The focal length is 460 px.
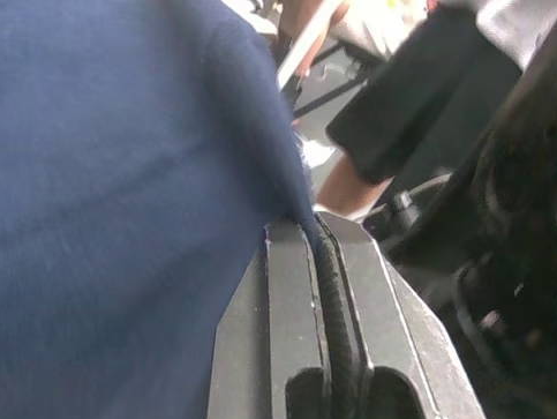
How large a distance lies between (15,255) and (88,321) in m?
0.020

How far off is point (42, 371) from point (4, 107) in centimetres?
6.6

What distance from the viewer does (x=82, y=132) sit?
11.2 cm

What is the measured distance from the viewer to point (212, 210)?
0.107 m

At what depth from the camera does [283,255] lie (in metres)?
0.076

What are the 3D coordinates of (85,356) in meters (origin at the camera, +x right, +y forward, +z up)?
(-0.038, 0.089, -0.029)

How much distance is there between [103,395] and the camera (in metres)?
0.089

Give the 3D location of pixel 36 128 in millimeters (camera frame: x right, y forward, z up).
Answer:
(-60, 109, 20)

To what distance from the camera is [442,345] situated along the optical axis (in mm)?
65

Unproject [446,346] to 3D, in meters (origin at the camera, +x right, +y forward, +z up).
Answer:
(0.023, 0.065, -0.019)

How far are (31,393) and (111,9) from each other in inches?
4.28

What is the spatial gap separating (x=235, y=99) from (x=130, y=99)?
33mm

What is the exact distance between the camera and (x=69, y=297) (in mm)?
90

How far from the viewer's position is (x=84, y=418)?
88 mm

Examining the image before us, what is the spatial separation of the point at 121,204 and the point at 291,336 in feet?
0.191

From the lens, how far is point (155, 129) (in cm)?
11.7

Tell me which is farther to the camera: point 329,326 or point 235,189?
point 235,189

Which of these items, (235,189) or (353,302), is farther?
(235,189)

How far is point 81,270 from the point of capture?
9.3cm

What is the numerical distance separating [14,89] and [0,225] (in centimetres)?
4.1

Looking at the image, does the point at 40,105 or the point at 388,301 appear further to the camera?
the point at 40,105
